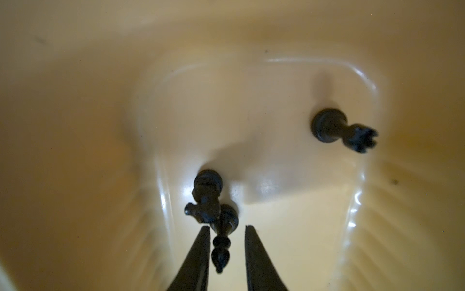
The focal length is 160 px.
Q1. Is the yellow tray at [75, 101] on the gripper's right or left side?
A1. left

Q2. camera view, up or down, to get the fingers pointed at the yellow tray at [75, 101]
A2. up

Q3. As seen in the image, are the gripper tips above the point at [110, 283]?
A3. yes

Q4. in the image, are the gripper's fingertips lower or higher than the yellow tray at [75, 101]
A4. lower

